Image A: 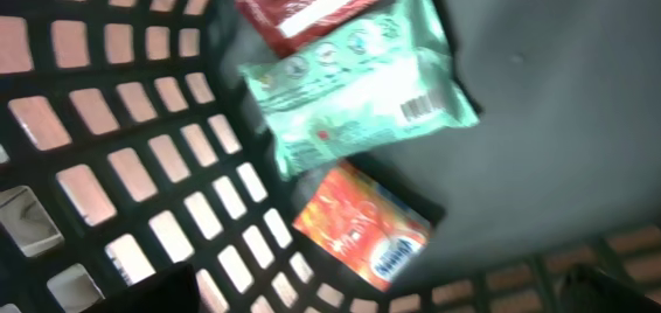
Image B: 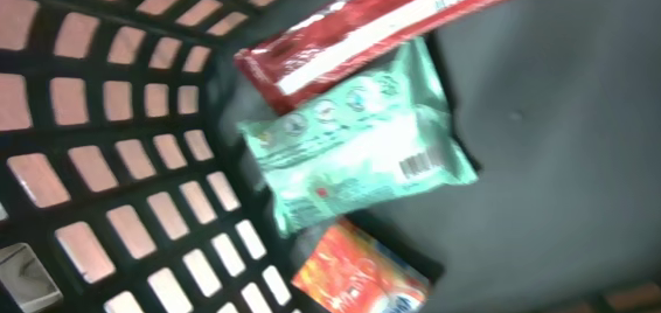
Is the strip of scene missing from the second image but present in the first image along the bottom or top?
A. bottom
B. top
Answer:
A
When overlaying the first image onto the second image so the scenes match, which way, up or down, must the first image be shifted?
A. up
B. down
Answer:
B
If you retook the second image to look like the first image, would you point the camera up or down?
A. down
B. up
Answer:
A
